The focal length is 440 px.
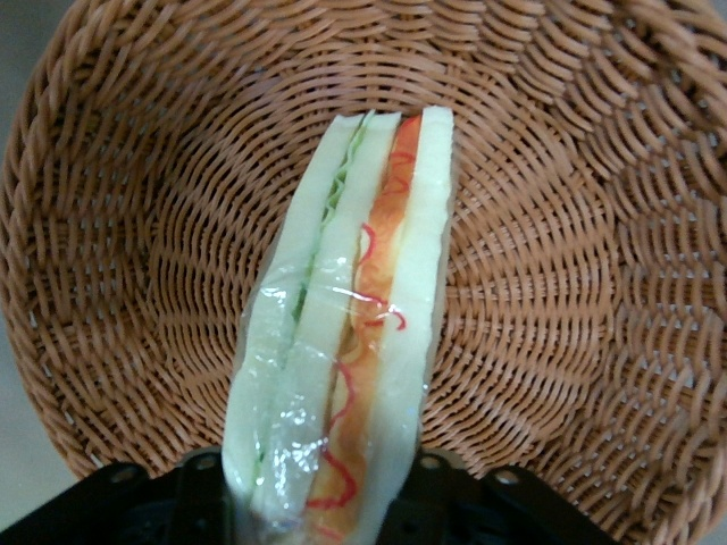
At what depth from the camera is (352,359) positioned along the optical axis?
0.115 m

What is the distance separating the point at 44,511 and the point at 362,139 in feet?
0.449

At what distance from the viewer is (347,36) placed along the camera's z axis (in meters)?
0.177

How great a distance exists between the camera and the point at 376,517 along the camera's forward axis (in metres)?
0.101

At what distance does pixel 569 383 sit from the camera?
194 mm

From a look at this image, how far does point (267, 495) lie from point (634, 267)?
0.159 m

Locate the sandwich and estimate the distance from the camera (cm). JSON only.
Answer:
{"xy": [340, 342], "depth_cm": 11.7}

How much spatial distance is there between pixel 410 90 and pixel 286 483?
0.150 m

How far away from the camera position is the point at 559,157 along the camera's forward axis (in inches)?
6.88

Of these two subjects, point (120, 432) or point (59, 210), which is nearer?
point (59, 210)

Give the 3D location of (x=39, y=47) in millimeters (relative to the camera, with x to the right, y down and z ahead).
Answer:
(-157, -111, 212)

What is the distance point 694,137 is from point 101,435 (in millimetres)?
261

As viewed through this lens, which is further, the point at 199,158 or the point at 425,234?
the point at 199,158

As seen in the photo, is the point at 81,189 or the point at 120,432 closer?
the point at 81,189

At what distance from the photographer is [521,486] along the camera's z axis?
105 mm

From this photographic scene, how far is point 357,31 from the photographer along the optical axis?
0.175 metres

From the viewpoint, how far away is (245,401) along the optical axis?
0.114 m

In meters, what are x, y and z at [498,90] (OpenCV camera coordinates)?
(0.052, -0.075, 0.175)
